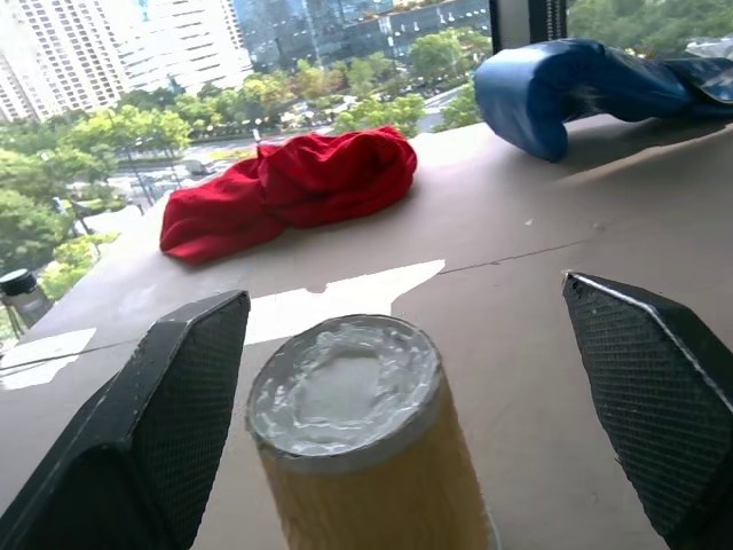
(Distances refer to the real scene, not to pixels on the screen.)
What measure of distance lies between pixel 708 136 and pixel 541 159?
0.503 feet

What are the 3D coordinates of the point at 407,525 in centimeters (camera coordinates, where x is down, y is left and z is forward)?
(5.4, -0.9, 9.8)

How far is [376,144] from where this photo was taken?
424mm

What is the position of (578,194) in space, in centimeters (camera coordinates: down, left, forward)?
(-7.3, -18.2, 38.3)

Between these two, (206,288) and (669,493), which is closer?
(669,493)

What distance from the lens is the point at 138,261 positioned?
19.33 inches

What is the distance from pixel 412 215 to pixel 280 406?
0.342 metres

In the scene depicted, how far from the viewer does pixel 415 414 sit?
9.3 centimetres

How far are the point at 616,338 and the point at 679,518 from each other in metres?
0.029

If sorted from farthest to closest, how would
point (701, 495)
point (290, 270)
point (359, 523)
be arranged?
point (290, 270)
point (359, 523)
point (701, 495)

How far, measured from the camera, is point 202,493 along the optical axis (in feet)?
0.236

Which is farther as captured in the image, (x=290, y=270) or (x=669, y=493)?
(x=290, y=270)

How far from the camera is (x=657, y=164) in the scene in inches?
15.81

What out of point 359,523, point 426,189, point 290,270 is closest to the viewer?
point 359,523

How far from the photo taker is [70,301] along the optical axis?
0.432m

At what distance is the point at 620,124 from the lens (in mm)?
508

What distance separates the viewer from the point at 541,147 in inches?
17.45

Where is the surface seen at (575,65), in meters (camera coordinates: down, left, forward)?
(-0.184, -0.180, 0.383)

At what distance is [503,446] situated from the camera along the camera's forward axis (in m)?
0.182

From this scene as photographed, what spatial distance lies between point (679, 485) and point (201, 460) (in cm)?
7.2

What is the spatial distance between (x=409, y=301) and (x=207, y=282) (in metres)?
0.199

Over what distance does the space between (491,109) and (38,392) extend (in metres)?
0.495

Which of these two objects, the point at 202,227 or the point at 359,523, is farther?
the point at 202,227
